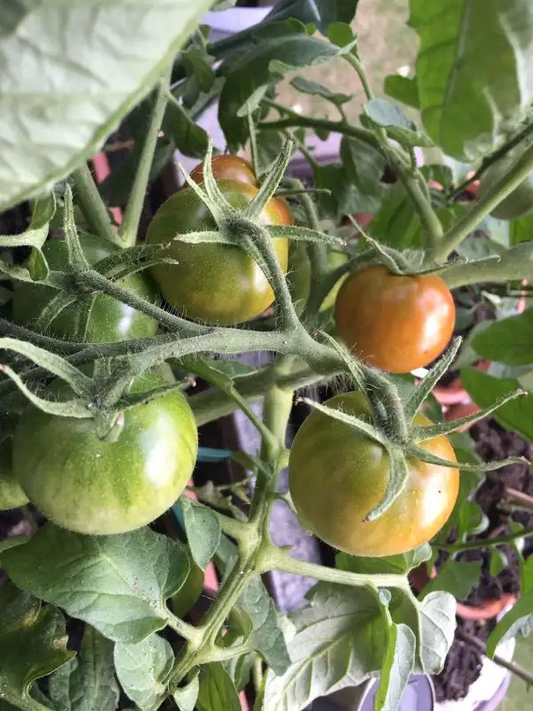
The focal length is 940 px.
From where the picture was taken, the large blurred leaf at (265, 75) is about 0.33 m away.
The red-orange tomato at (394, 318) has a depth from the camera of 0.31 m.
In this photo, of the tomato stem at (144, 164) and the green tomato at (107, 465), the more distant one is the tomato stem.
